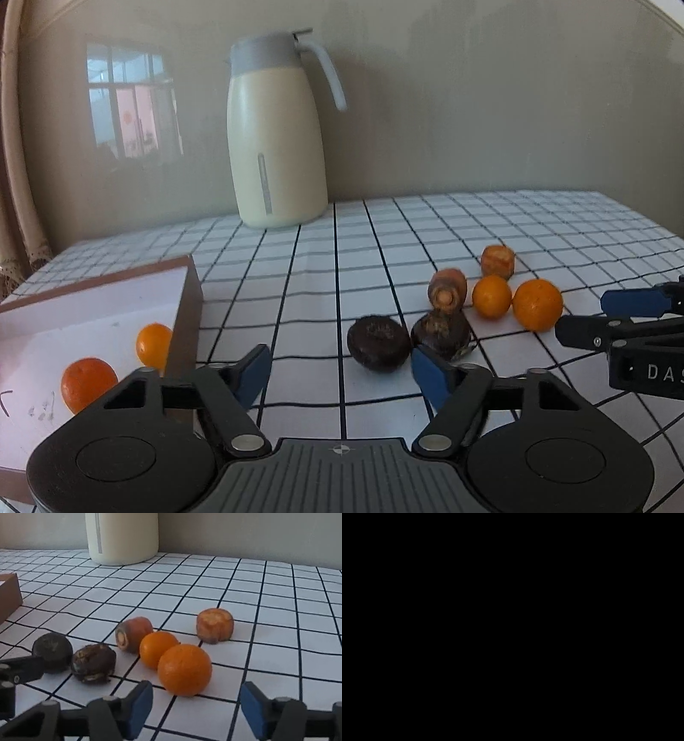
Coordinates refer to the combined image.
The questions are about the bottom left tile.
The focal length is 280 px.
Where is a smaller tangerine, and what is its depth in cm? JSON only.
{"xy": [157, 648], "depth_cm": 21.8}
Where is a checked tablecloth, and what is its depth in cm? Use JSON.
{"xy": [335, 629], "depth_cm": 28.5}
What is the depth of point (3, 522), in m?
0.626
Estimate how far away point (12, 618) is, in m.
0.307
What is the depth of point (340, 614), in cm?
31.5
